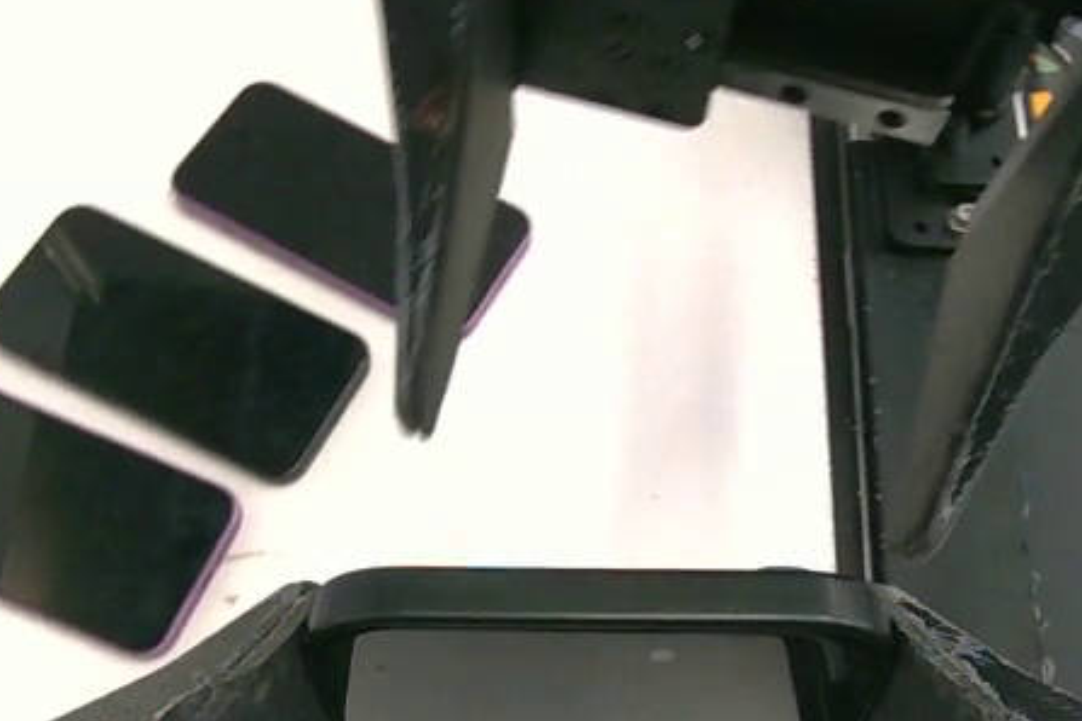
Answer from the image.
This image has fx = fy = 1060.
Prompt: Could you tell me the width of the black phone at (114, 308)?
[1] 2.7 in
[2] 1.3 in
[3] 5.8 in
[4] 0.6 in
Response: 1

